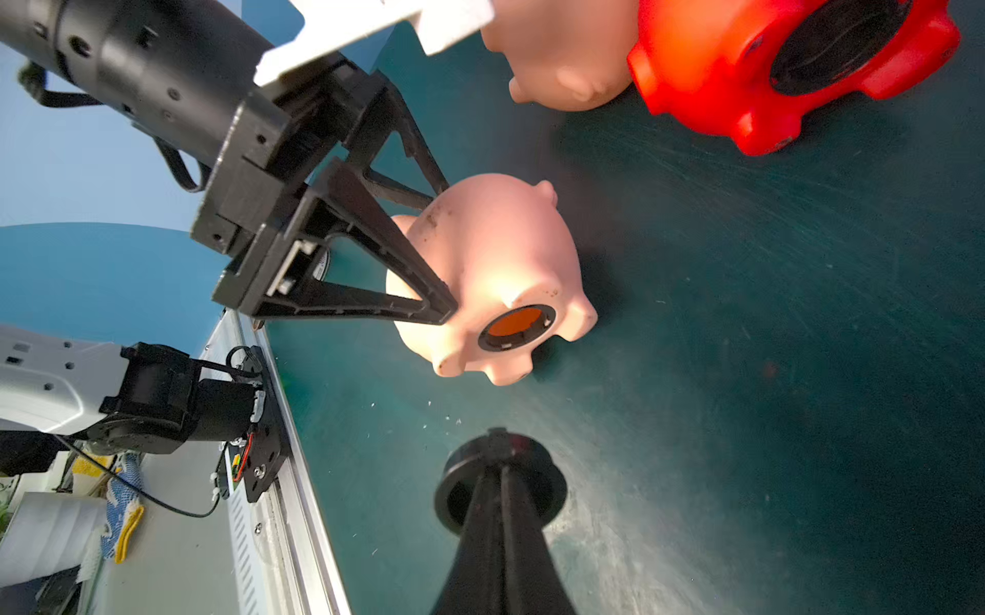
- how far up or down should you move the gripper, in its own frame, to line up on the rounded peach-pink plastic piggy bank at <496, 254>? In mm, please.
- Shift 29 mm up.
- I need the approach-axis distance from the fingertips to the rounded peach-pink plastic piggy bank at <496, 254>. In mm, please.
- About 95 mm.
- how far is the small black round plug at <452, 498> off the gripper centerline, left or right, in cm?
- About 1.1 cm left.
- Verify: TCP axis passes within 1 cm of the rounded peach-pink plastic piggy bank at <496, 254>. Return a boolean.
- false
